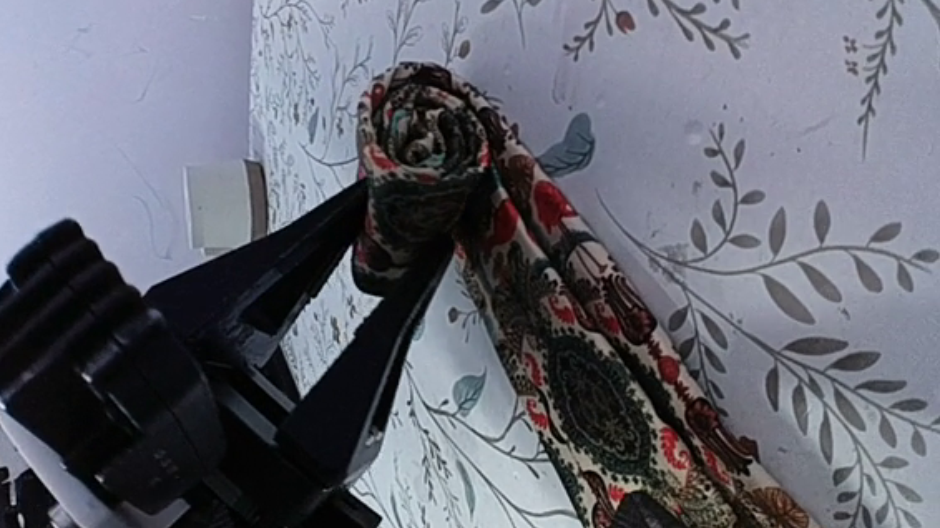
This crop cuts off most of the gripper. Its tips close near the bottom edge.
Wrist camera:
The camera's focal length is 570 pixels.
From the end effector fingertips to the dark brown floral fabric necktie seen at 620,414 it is 54 millimeters.
